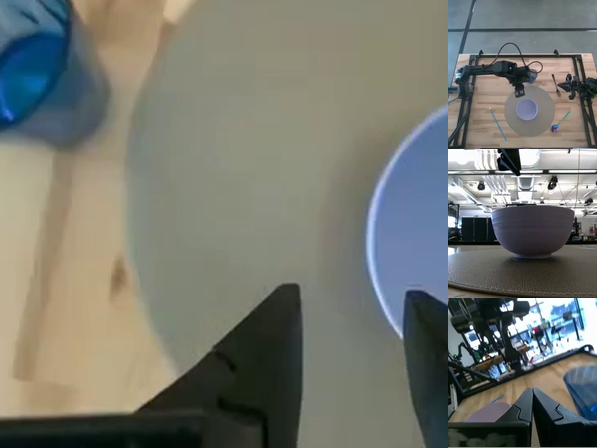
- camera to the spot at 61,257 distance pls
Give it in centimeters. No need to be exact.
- Approximately 33 centimeters.
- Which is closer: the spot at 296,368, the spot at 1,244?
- That would be the spot at 296,368.
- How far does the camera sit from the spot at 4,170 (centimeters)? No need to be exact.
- Maybe 33 centimeters.
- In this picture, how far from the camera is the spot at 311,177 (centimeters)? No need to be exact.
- 32 centimeters or so.
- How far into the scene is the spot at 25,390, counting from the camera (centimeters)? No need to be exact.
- Somewhere near 33 centimeters.
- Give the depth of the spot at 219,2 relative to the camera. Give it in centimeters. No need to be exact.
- Roughly 32 centimeters.
